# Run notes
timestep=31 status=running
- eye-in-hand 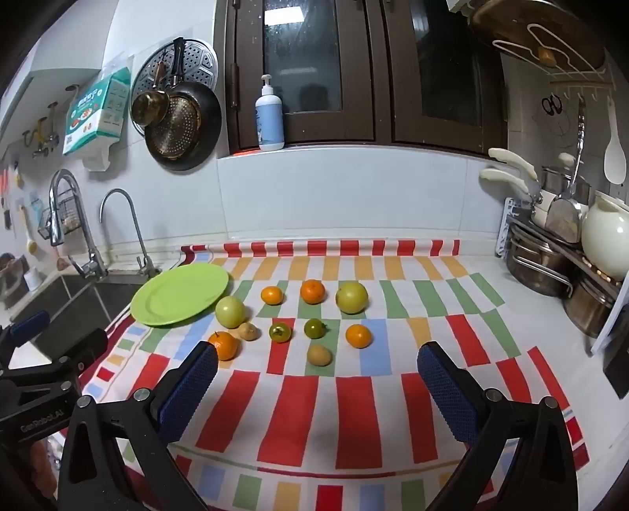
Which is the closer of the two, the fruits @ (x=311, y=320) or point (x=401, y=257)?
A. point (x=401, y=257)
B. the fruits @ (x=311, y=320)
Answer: B
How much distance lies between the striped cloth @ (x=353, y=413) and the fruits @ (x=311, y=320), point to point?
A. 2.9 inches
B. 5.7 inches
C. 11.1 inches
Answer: B
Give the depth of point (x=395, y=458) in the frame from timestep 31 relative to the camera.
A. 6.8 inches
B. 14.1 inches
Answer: A
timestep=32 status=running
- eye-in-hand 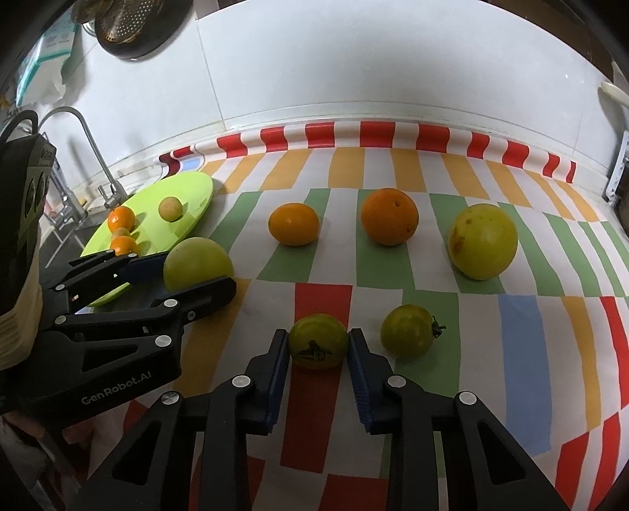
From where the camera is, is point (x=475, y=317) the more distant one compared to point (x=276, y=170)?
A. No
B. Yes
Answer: A
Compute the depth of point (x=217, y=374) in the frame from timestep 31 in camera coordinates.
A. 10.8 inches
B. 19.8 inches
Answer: A
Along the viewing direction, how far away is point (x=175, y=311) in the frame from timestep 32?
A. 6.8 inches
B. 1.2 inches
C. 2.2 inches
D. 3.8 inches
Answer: D
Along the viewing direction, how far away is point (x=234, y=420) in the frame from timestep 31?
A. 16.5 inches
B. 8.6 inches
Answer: B
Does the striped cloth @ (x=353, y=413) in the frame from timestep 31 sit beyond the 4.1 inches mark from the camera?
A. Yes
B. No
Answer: A
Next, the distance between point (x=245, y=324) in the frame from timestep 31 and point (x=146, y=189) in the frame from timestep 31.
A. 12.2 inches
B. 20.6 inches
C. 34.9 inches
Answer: B
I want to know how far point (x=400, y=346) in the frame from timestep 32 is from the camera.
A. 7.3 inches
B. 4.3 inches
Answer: B
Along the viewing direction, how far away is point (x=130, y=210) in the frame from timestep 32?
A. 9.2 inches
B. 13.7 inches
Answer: A
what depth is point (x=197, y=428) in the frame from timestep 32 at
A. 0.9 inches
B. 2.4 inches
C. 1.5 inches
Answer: B
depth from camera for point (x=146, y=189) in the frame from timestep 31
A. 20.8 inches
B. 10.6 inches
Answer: A
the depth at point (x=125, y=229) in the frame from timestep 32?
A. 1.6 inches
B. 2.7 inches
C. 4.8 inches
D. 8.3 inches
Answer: D
